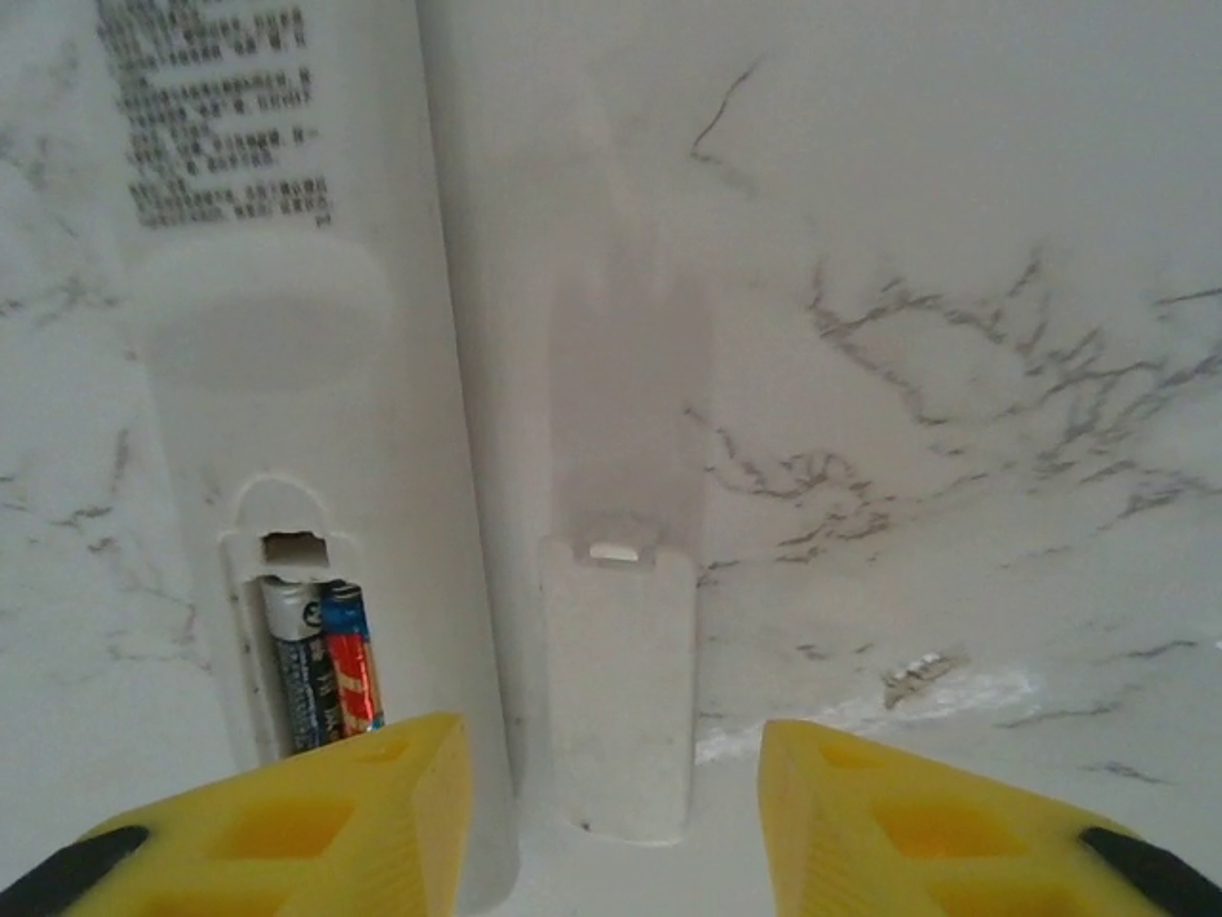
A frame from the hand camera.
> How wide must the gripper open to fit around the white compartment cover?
0.026 m.
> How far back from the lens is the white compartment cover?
0.131 m.
